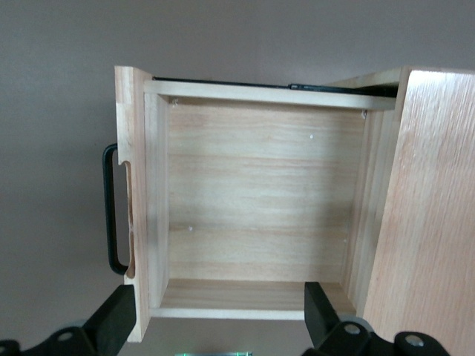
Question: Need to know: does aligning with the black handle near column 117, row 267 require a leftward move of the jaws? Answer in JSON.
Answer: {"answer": true}

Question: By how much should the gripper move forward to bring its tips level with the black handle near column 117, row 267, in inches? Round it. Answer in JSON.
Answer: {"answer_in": 7}

